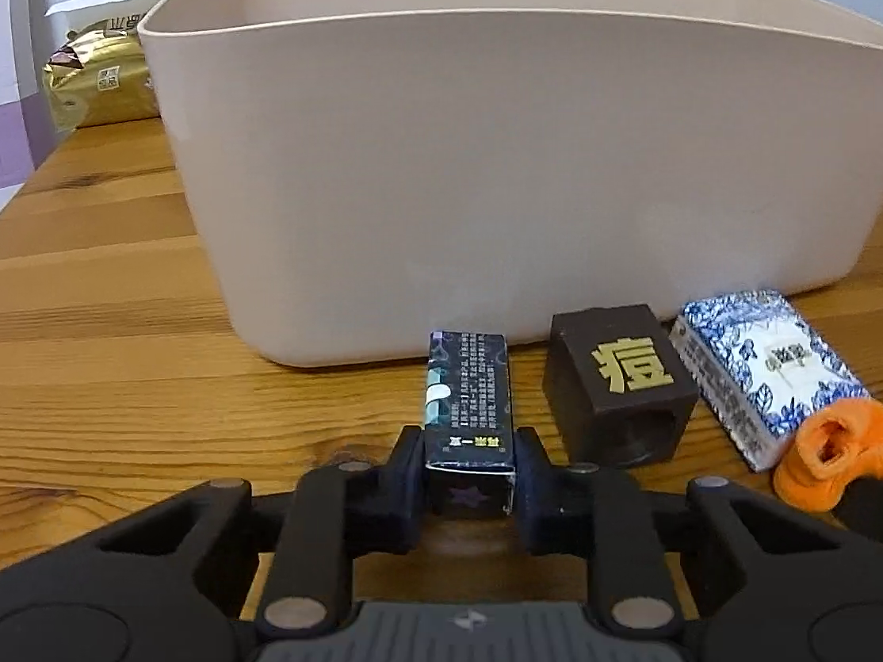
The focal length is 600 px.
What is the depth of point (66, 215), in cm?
28.6
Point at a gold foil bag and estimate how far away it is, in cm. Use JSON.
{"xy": [97, 80], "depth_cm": 37.1}
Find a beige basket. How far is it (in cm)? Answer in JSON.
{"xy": [414, 138], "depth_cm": 13.9}
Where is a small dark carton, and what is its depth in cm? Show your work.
Pixel: (467, 377)
Opposite edges: (424, 426), (510, 421)
Apparent size = √((510 - 424)² + (426 - 421)²) = 86 px
Physical size ≈ 2.1 cm
Depth = focal length · physical size / apparent size = 600 · 2.1 / 86 = 14.7 cm
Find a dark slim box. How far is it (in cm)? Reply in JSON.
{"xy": [621, 392], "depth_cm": 15.4}
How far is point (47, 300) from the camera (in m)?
0.225
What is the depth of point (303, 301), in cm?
17.0
